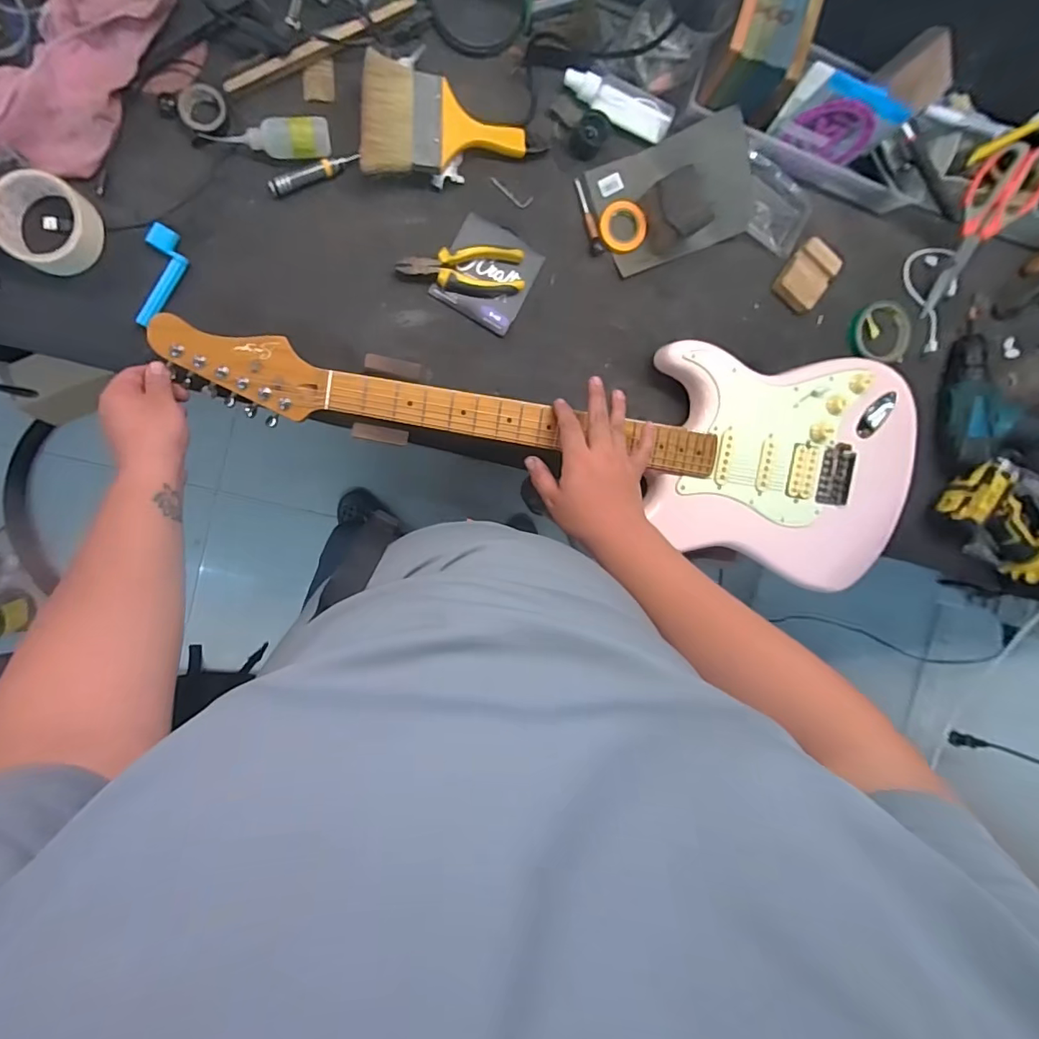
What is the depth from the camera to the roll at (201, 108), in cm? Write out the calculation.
Edge pixels: (201, 82), (201, 135)
Real span across the line of sight: about 5.8 cm
Span in pixels = 135 - 82 = 53 px
Focal length: about 490 px
Depth = focal length * real span / span in pixels = 490 * 5.8 / 53 = 53.6 cm
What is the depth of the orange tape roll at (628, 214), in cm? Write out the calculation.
Edge pixels: (622, 199), (622, 254)
Real span across the line of sight: about 7.1 cm
Span in pixels = 254 - 199 = 55 px
Depth = focal length * real span / span in pixels = 490 * 7.1 / 55 = 63.3 cm
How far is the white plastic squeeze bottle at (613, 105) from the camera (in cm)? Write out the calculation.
Edge pixels: (564, 73), (670, 127)
Real span across the line of sight: about 14.6 cm
Span in pixels = sqrt((670 - 564)^2 + (127 - 73)^2) = 119 px
Depth = focal length * real span / span in pixels = 490 * 14.6 / 119 = 60.1 cm
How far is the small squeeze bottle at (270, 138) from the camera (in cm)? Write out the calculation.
Edge pixels: (207, 139), (330, 139)
Real span across the line of sight: about 13.6 cm
Span in pixels = 330 - 207 = 123 px
Depth = focal length * real span / span in pixels = 490 * 13.6 / 123 = 54.2 cm
